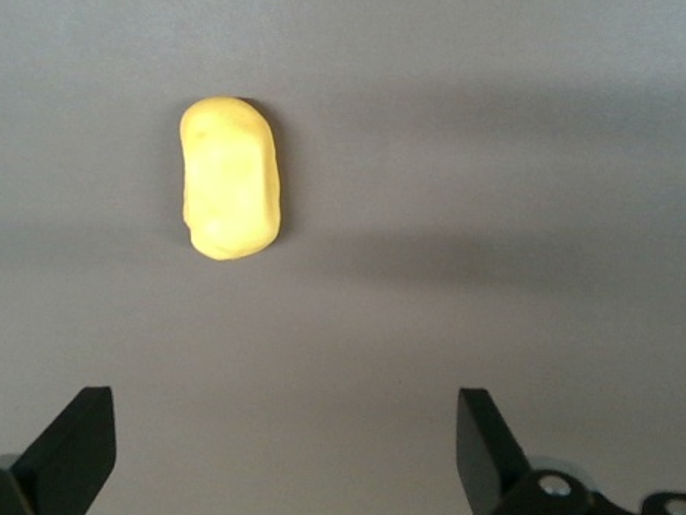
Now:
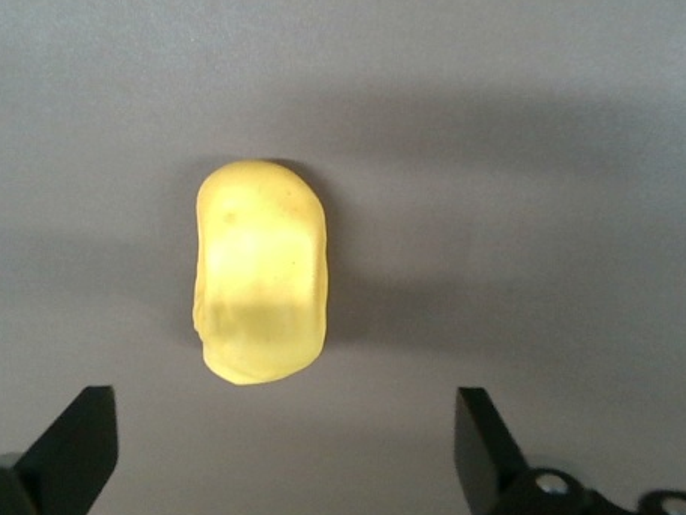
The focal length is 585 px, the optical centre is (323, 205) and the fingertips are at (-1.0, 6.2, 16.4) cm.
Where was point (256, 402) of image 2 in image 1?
[235, 281]
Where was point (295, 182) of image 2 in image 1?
[248, 110]
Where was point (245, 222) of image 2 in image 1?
[212, 137]
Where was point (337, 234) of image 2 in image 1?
[288, 150]
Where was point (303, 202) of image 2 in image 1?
[252, 121]
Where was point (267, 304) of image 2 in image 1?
[232, 195]
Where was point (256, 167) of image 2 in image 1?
[220, 100]
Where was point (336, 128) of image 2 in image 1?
[289, 76]
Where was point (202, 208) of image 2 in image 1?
[183, 131]
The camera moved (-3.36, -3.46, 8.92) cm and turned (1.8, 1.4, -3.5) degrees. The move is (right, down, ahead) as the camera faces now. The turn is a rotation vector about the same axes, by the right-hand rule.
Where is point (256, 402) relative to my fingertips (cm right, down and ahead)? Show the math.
In image 1: (235, 281)
Lens distortion: small
Corrected for the turn = (235, 281) rotated by (-1.8, -1.4, 3.5) degrees = (215, 294)
Disparity in y = 294 − 402 = -108 px
Pixels from centre = 294 − 205 = 89 px
Depth = (focal length × move down − pixels from centre × move ahead) ÷ disparity = (585 × (-3.46) − 89 × 8.92) ÷ (-108) = (-2024.1 − 793.88) ÷ (-108) = -2817.98 ÷ (-108) = 26.1 cm
Right of the camera = (x − centre x) × depth ÷ focal length = (256 − 323) × 26.1 ÷ 585 = -3.0 cm
Down from the camera = (y − centre y) × depth ÷ focal length = (402 − 205) × 26.1 ÷ 585 = 8.8 cm
Offset = (right, down, depth) − fingertips = (-3.0, 8.8, 26.1) − (-1.0, 6.2, 16.4) = (-2.0, 2.6, 9.7) cm
If I closed now, would that point be between the fingertips? no
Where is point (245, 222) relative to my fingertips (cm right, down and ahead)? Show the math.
In image 1: (212, 137)
Lens distortion: small
Corrected for the turn = (212, 137) rotated by (-1.8, -1.4, 3.5) degrees = (201, 148)
Disparity in y = 148 − 222 = -74 px
Pixels from centre = 148 − 205 = -57 px
Depth = (focal length × move down − pixels from centre × move ahead) ÷ disparity = (585 × (-3.46) − (-57) × 8.92) ÷ (-74) = (-2024.1 − (-508.44)) ÷ (-74) = -1515.66 ÷ (-74) = 20.5 cm
Right of the camera = (x − centre x) × depth ÷ focal length = (245 − 323) × 20.5 ÷ 585 = -2.7 cm
Down from the camera = (y − centre y) × depth ÷ focal length = (222 − 205) × 20.5 ÷ 585 = 0.6 cm
Offset = (right, down, depth) − fingertips = (-2.7, 0.6, 20.5) − (-1.0, 6.2, 16.4) = (-1.7, -5.6, 4.1) cm
If I closed now, would that point be between the fingertips? no
